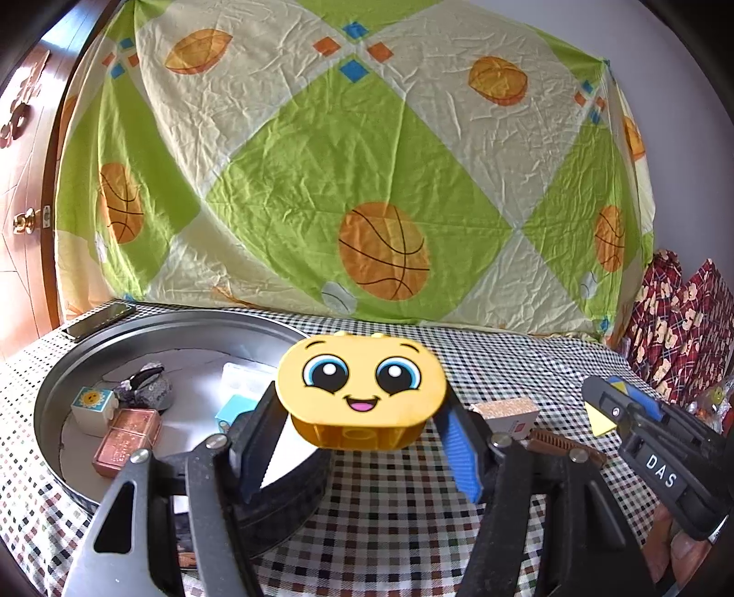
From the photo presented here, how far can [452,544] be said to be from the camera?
0.435ft

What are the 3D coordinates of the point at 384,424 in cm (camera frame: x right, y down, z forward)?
(0.8, 3.6, 8.6)

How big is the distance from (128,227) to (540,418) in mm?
719

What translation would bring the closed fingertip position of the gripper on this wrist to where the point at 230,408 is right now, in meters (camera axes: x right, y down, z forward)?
(-0.099, 0.038, 0.063)

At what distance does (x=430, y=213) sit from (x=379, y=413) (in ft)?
1.307

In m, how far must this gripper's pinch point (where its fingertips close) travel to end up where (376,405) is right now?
0.041

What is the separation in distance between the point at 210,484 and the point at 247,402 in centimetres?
16.1

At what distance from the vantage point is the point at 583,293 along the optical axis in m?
0.483

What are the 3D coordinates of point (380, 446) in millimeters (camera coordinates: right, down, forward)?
(8, 50, 98)

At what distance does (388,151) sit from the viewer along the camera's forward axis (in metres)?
0.380

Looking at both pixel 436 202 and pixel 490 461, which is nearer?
pixel 490 461

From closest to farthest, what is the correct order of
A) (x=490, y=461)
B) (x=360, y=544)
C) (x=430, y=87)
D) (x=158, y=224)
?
1. (x=490, y=461)
2. (x=360, y=544)
3. (x=430, y=87)
4. (x=158, y=224)

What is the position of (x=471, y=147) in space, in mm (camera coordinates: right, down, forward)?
(189, -279, 383)

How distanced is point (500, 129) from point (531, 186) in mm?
120

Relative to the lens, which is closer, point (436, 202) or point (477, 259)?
point (436, 202)

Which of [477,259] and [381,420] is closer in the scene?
[381,420]

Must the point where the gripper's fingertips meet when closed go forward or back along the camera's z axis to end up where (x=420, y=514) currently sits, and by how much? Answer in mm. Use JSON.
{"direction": "forward", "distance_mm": 29}

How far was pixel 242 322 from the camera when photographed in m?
0.300

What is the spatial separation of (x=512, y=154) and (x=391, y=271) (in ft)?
1.036

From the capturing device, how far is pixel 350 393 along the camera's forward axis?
0.094 m

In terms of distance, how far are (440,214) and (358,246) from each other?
14.5 centimetres

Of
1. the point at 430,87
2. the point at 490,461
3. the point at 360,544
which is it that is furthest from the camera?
the point at 430,87

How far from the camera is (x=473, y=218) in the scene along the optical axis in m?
0.426

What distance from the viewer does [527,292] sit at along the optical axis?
0.479 meters

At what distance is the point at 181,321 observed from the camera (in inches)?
11.31

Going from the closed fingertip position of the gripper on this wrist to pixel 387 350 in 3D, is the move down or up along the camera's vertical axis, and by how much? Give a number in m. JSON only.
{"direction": "up", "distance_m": 0.021}

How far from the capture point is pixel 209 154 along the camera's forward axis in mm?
356
